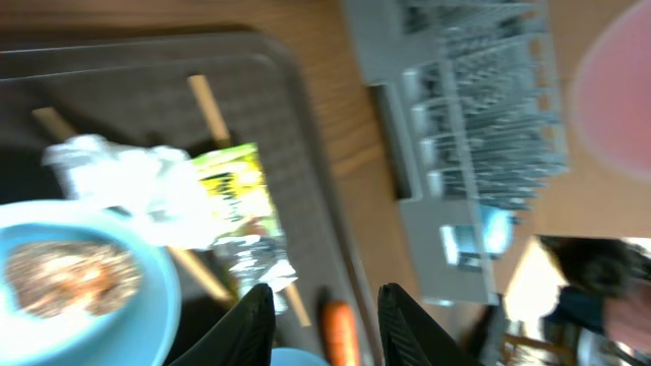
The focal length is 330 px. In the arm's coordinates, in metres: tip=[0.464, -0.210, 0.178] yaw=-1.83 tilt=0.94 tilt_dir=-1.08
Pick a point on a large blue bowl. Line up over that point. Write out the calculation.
Large blue bowl: at (123, 339)
Going straight down, the gripper lands at: (162, 261)
Gap right in the image ≈ -0.009 m
Gap up in the image ≈ -0.048 m
Image right, in the arm's axes = (cos(yaw), sin(yaw)) = (cos(-1.83), sin(-1.83)) = (-0.256, -0.967)
Image up, in the arm's axes = (-sin(yaw), cos(yaw)) = (0.967, -0.256)
Move = gap right · image right + gap up · image up = -0.009 · (-0.256, -0.967) + (-0.048) · (0.967, -0.256) = (-0.044, 0.021) m
Goal = tip + move = (0.464, -0.210) + (-0.044, 0.021) = (0.420, -0.189) m
Length of the move = √((-0.044)² + 0.021²) = 0.049 m
Lined up already (within 0.02 m)? 0.049 ≥ 0.02, so no
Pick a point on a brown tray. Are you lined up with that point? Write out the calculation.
Brown tray: at (114, 84)
Going straight down, the gripper lands at: (162, 261)
Gap right in the image ≈ -0.025 m
Gap up in the image ≈ 0.112 m
Image right, in the arm's axes = (cos(yaw), sin(yaw)) = (cos(-1.83), sin(-1.83)) = (-0.256, -0.967)
Image up, in the arm's axes = (-sin(yaw), cos(yaw)) = (0.967, -0.256)
Move = gap right · image right + gap up · image up = -0.025 · (-0.256, -0.967) + 0.112 · (0.967, -0.256) = (0.115, -0.004) m
Goal = tip + move = (0.464, -0.210) + (0.115, -0.004) = (0.579, -0.214) m
Length of the move = √(0.115² + (-0.004)²) = 0.115 m
Lined up (within 0.02 m)? 0.115 ≥ 0.02, so no
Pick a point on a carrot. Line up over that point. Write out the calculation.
Carrot: at (340, 329)
Going straight down, the gripper lands at: (162, 261)
Gap right in the image ≈ 0.174 m
Gap up in the image ≈ -0.077 m
Image right, in the arm's axes = (cos(yaw), sin(yaw)) = (cos(-1.83), sin(-1.83)) = (-0.256, -0.967)
Image up, in the arm's axes = (-sin(yaw), cos(yaw)) = (0.967, -0.256)
Move = gap right · image right + gap up · image up = 0.174 · (-0.256, -0.967) + (-0.077) · (0.967, -0.256) = (-0.119, -0.149) m
Goal = tip + move = (0.464, -0.210) + (-0.119, -0.149) = (0.345, -0.359) m
Length of the move = √((-0.119)² + (-0.149)²) = 0.191 m
Lined up already (within 0.02 m)? 0.191 ≥ 0.02, so no
